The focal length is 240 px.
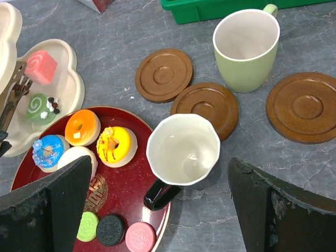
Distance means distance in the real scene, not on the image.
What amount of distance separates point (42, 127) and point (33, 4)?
41.2 cm

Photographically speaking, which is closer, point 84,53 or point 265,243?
point 265,243

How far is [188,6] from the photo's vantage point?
0.429 metres

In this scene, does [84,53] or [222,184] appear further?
[84,53]

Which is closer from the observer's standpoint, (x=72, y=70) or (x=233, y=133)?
(x=233, y=133)

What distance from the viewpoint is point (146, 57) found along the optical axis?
0.466m

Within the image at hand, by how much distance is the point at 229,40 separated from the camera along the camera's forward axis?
35.7 centimetres

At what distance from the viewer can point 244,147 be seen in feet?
1.185

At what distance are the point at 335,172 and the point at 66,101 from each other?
18.55 inches

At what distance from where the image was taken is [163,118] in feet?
1.373

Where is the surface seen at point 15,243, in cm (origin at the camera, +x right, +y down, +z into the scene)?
(-4.6, 3.6, 7.1)

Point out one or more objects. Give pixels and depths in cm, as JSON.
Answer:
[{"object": "pink swirl cake", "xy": [42, 66], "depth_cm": 43.3}, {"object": "blue donut", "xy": [47, 151], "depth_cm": 42.2}, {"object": "green swirl cake", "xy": [37, 105], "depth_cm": 46.4}, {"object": "green sweet", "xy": [88, 225], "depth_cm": 37.0}, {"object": "black mug", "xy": [181, 148], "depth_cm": 33.5}, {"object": "pale green mug", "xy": [246, 47], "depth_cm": 37.7}]

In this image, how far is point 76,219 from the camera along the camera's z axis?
122 mm

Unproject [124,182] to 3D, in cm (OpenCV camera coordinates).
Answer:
(-7.0, 9.3, 38.9)

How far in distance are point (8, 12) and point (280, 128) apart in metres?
0.490

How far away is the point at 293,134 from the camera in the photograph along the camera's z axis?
34.1cm

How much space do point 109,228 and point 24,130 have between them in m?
0.271

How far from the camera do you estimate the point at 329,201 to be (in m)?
0.082
